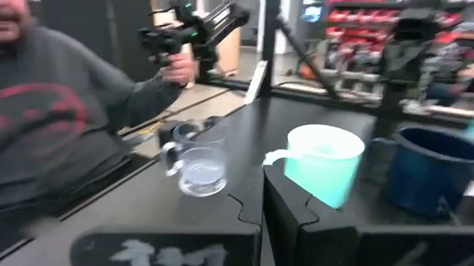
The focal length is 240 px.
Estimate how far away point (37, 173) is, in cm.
58.4
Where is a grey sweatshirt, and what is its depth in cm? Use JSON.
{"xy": [71, 100], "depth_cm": 63.1}
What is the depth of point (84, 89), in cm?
67.4
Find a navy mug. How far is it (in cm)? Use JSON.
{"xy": [430, 176], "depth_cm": 28.7}
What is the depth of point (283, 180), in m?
0.086
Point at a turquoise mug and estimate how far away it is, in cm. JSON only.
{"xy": [321, 154], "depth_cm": 27.3}
